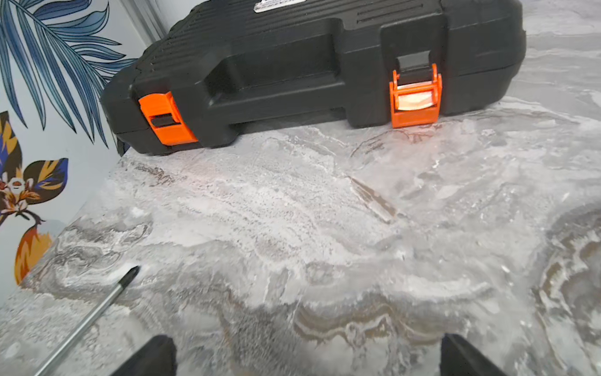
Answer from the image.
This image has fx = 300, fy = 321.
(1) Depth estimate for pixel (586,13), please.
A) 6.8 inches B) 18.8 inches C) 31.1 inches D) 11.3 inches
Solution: D
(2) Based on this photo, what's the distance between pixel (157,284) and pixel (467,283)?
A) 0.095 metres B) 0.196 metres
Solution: B
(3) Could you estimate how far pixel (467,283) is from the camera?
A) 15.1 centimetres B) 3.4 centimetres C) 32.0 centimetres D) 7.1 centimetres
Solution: A
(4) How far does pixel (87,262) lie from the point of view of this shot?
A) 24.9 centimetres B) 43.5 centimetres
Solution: A
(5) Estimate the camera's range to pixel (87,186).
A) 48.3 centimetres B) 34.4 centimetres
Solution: B
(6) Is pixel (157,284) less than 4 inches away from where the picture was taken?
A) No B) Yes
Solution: A
